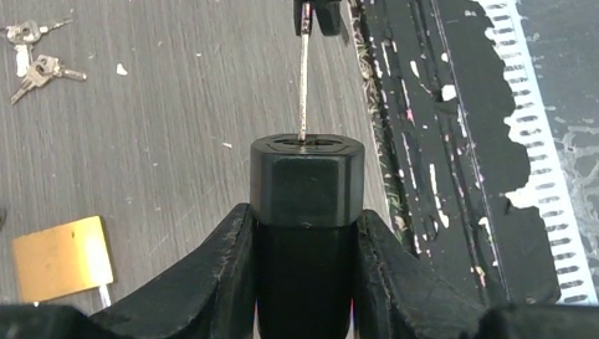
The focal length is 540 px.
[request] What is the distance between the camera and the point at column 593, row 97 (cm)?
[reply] Roughly 42.8 centimeters from the viewpoint.
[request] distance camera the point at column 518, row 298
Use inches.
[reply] That's 15.7 inches.
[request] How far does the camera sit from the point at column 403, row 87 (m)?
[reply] Looks like 0.432 meters.
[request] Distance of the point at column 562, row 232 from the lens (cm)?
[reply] 41.0 centimeters from the camera.
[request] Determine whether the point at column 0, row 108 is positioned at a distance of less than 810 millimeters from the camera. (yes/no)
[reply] yes
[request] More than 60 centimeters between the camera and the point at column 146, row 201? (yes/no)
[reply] no
